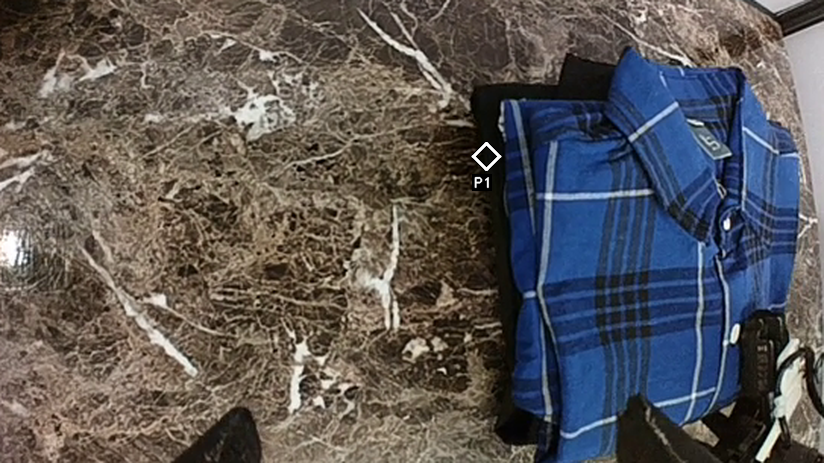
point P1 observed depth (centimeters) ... 33.2
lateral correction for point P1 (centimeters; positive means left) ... -3.3
